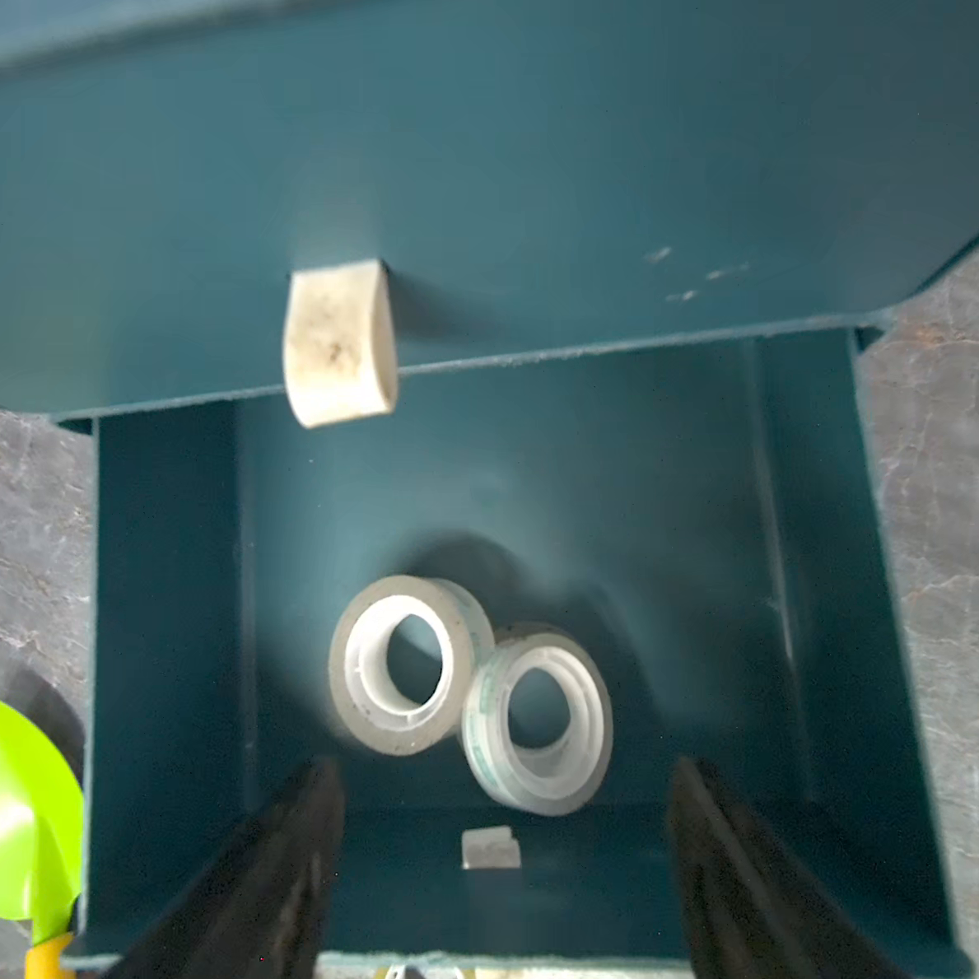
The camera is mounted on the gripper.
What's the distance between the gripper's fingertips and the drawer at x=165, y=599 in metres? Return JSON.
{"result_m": 0.118}
